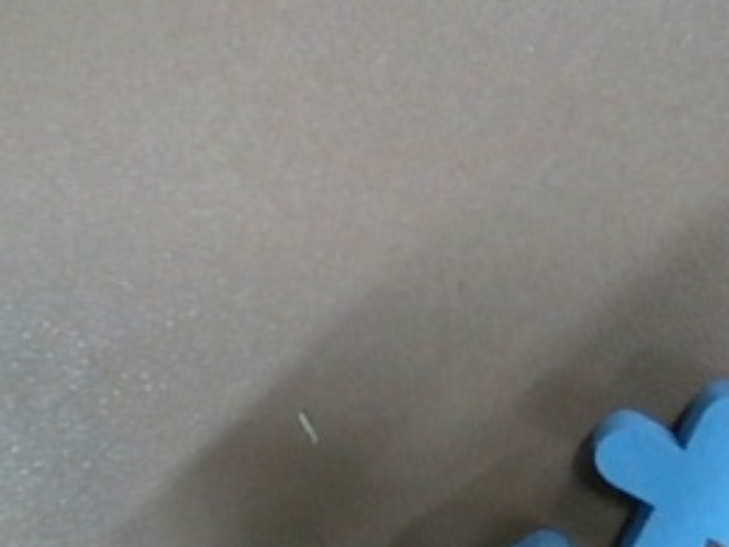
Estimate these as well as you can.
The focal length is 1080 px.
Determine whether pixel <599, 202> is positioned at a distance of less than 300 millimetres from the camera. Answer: yes
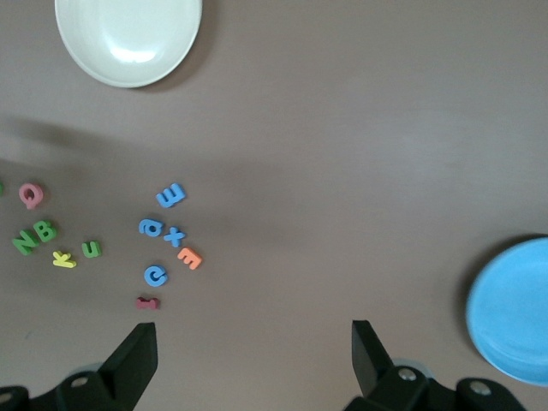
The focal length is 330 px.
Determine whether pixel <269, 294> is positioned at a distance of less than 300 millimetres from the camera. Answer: no
